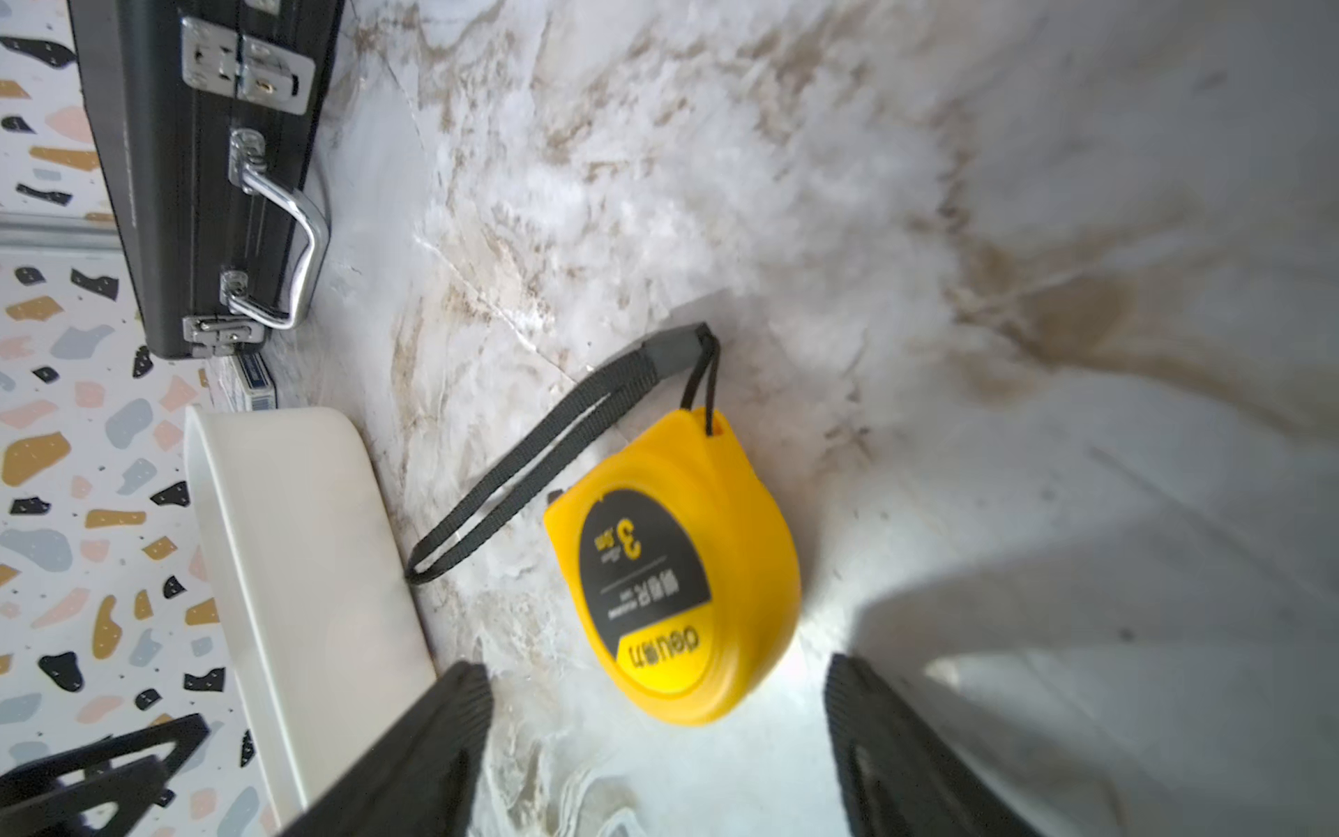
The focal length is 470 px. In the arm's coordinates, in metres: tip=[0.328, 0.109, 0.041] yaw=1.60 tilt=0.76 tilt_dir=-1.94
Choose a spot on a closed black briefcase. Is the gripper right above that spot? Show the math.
Closed black briefcase: pixel (203, 181)
Going straight down, the gripper lands at: (663, 683)
Error right in the picture ≈ -0.272 m
Error up in the picture ≈ 0.126 m
Picture right, in the arm's axes = (cos(yaw), sin(yaw)) = (cos(1.60), sin(1.60)) = (-0.029, 1.000)
Picture up, in the arm's axes = (-sin(yaw), cos(yaw)) = (-1.000, -0.029)
Move = error right × picture right + error up × picture up = -0.272 × (-0.029, 1.000) + 0.126 × (-1.000, -0.029) = (-0.118, -0.276) m
Target = tip + move = (0.328, 0.109) + (-0.118, -0.276) = (0.210, -0.167) m
Length of the move = √((-0.118)² + (-0.276)²) = 0.300 m
Lined up (within 0.02 m)? 0.300 ≥ 0.02, so no
